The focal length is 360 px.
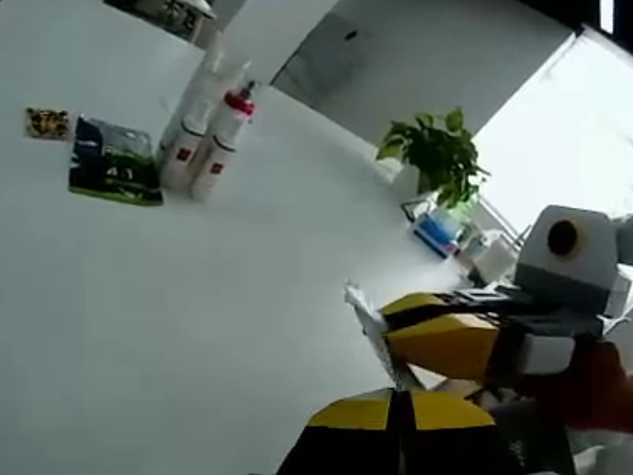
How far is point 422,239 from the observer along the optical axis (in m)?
0.97

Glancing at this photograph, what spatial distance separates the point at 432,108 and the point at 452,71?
36.8 centimetres

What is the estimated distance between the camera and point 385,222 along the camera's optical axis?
0.88 metres

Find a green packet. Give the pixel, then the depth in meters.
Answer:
[111,163], 0.354 meters

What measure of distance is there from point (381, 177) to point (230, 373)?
1.11 m

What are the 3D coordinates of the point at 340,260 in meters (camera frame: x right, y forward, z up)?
(0.036, 0.554, -0.037)

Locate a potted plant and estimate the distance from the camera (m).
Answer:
[435, 155], 1.112 m

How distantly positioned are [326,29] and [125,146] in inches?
138.46

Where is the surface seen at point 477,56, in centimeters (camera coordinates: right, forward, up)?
(122.9, 236.8, 147.5)

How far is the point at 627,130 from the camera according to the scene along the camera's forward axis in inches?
65.94

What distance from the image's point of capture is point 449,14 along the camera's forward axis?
2.53 meters

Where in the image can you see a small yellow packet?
(49, 121)

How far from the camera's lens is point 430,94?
8.472ft

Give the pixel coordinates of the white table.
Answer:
(62,339)

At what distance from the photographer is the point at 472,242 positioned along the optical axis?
1116 millimetres

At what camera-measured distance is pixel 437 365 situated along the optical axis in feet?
0.49

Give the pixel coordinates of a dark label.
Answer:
[368, 311]

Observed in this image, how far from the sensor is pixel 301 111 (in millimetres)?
1238

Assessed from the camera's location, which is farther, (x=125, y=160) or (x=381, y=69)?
(x=381, y=69)

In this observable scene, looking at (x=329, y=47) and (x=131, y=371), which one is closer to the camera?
(x=131, y=371)

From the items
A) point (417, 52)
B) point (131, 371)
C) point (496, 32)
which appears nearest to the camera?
point (131, 371)

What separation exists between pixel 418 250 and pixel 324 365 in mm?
596
